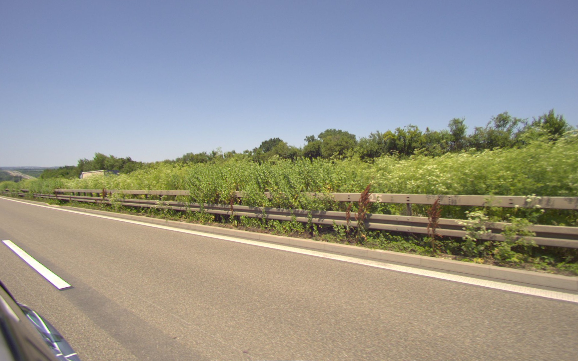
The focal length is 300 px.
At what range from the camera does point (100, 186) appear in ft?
62.8

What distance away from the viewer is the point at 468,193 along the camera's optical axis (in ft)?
18.9

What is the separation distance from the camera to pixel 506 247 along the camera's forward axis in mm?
4669

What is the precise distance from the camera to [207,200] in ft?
32.9

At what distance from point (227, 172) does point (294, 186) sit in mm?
2965

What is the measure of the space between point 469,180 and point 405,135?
91.3ft

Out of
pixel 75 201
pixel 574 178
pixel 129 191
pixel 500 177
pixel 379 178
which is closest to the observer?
pixel 574 178

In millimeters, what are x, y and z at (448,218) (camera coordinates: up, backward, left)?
(-770, -6138, -3351)

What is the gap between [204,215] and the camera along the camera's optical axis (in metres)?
9.85

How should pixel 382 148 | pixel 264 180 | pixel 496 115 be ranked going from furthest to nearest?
pixel 382 148, pixel 496 115, pixel 264 180

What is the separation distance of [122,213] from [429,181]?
13.5 meters

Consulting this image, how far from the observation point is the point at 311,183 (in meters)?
7.81

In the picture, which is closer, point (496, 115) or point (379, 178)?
point (379, 178)

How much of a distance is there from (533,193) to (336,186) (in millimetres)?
3737

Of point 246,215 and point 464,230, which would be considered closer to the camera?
point 464,230

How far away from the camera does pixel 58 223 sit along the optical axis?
12.1 m

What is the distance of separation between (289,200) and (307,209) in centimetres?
54

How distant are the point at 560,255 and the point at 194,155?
6065cm

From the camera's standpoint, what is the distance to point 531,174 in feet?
16.4

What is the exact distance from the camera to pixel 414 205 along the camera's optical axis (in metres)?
7.43

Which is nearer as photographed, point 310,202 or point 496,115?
point 310,202

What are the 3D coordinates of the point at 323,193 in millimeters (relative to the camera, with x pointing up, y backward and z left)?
(-337, -7318, -949)

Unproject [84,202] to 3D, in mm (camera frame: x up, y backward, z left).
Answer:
(-1424, -19340, 12886)
